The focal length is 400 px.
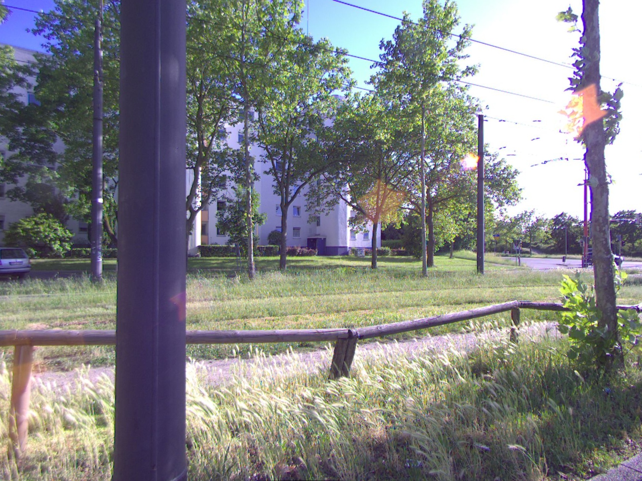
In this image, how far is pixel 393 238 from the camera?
224 feet

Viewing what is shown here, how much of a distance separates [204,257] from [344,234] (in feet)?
78.0

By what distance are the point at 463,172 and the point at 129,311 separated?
101 ft

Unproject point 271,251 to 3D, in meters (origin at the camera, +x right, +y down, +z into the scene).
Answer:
(-5.67, 1.22, 45.07)

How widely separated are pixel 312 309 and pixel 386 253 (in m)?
41.9

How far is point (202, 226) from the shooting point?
1865 inches

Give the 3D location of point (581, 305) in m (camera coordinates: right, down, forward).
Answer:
(2.88, 0.69, 4.47)

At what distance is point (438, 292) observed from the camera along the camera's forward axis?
11.5 metres

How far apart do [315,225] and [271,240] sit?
879 centimetres

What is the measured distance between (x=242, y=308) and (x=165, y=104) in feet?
22.2

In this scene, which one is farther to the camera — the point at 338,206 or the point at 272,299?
the point at 338,206

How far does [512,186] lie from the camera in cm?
3281

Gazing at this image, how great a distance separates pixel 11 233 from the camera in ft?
101

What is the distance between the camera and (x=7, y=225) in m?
34.4

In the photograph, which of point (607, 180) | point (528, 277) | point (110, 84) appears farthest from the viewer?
point (528, 277)

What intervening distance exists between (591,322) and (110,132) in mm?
4944

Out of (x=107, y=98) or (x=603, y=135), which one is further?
(x=603, y=135)

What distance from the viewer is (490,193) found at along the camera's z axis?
3634 centimetres

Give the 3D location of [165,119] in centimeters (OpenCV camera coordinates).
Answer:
(-74, -56, 187)

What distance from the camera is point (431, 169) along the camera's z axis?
3225 centimetres

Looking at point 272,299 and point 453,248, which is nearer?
point 272,299

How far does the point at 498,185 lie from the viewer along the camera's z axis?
32.6 meters

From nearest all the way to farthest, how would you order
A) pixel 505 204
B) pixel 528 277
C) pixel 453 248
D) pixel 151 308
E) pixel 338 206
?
pixel 151 308 < pixel 528 277 < pixel 505 204 < pixel 338 206 < pixel 453 248
